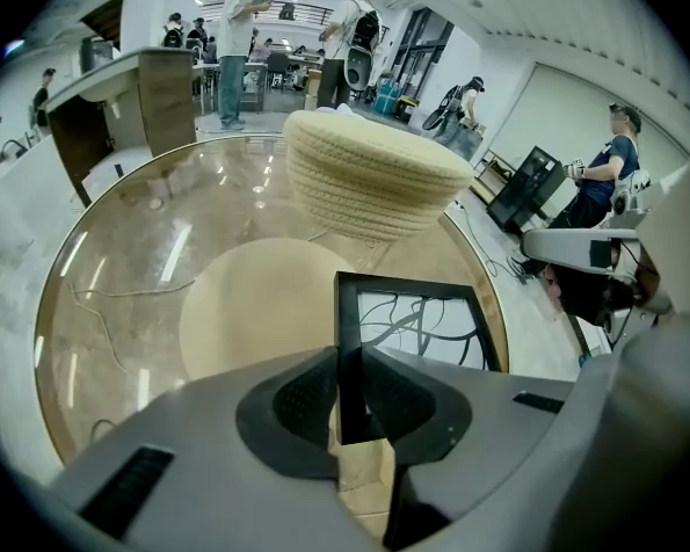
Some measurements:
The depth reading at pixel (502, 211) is 163 cm.
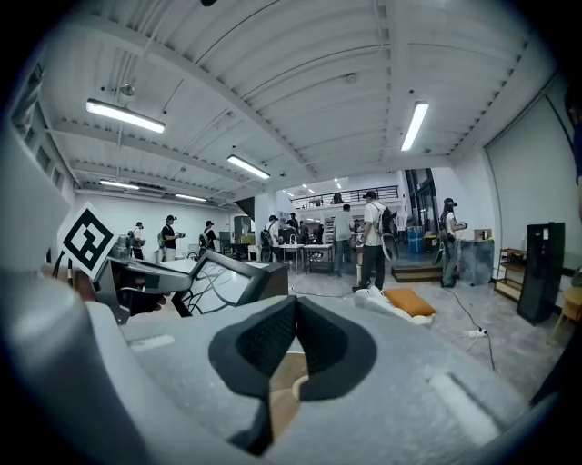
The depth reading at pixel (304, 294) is 231 cm.
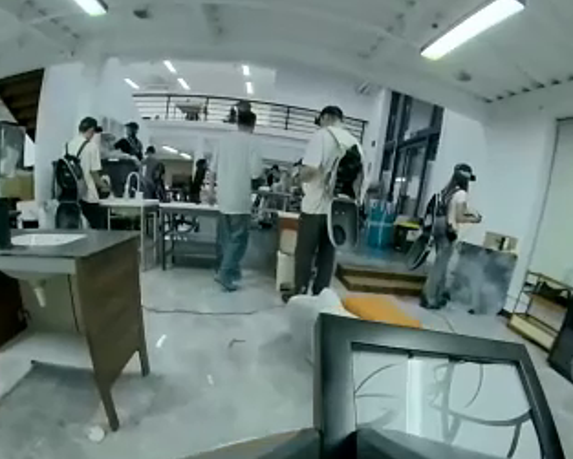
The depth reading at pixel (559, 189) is 234 cm.
